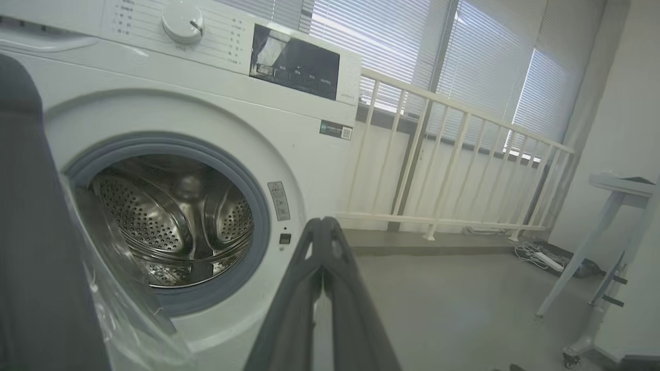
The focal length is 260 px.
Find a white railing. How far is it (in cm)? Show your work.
Location: (500, 189)
Opposite edges: (441, 227), (470, 108)
Size in pixels = √((470 - 441)² + (227 - 108)²) = 122 px
Real size ≈ 76.8 cm
Distance = focal length · real size / size in pixels = 260 · 76.8 / 122 = 163.7 cm
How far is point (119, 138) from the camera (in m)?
0.34
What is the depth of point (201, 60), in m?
0.34
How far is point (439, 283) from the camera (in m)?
1.31
